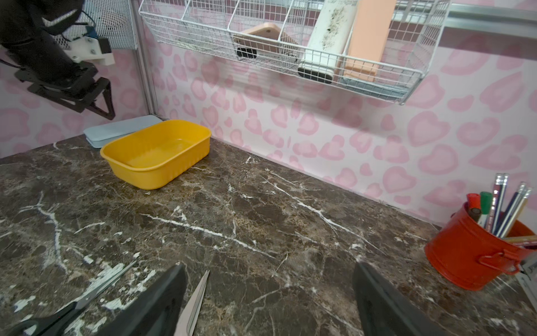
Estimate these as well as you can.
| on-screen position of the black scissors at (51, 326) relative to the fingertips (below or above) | below |
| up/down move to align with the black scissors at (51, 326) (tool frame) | down by 17.4 cm |
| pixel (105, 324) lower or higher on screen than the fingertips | lower |
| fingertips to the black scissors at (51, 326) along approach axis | 5.9 cm |
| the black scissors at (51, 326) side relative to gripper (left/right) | left |
